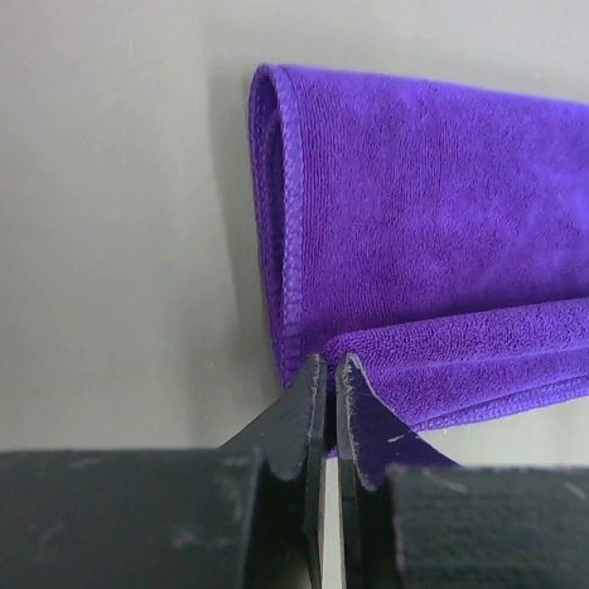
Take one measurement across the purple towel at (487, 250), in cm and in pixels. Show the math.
Real span ≈ 12.8 cm
Endpoints: (487, 91), (487, 418)
Span in the image = 418 - 91 = 327 px
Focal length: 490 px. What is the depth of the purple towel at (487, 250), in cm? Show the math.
Distance from the camera = focal length · real span / span in the image = 490 · 12.8 / 327 = 19.2 cm
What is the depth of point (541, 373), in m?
0.188
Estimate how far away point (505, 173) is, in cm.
19.8
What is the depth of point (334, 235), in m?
0.160
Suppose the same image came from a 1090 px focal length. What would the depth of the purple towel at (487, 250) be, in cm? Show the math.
Distance from the camera = focal length · real span / span in the image = 1090 · 12.8 / 327 = 42.7 cm
